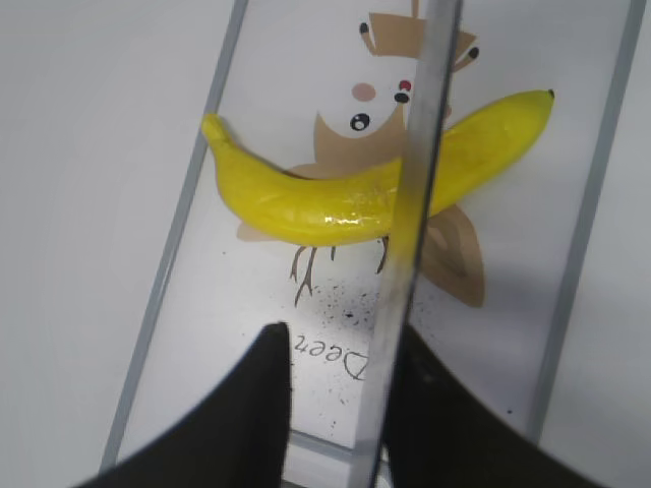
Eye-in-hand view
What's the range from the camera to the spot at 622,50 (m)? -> 0.273 meters
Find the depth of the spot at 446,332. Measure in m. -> 0.273 meters
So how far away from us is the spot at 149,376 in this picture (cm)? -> 29.3 centimeters
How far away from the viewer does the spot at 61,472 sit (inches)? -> 11.9 inches
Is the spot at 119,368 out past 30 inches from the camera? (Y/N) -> N
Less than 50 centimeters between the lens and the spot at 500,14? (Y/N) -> Y
